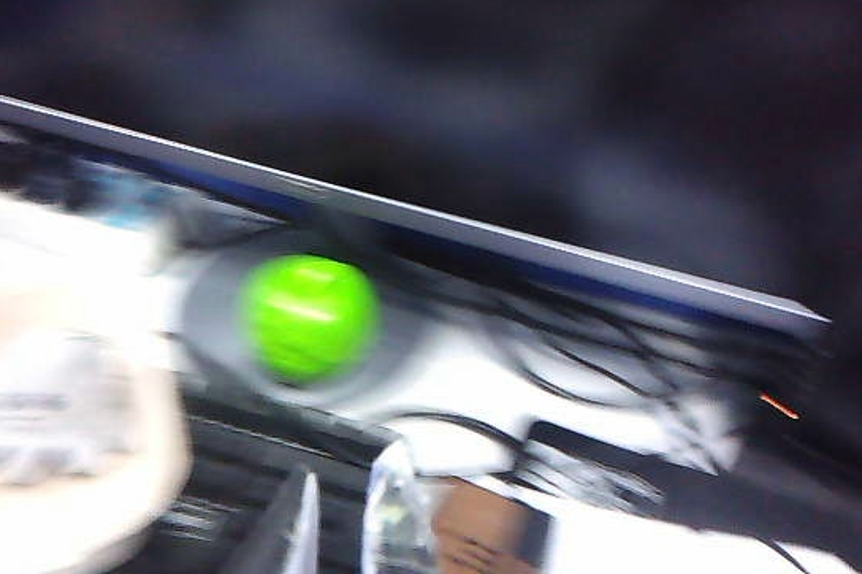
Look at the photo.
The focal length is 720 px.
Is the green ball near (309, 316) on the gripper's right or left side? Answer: Left
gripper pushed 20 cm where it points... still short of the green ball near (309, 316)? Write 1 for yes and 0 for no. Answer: 1
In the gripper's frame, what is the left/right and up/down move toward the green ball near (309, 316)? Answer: Left by 5.9 cm, then down by 21.7 cm
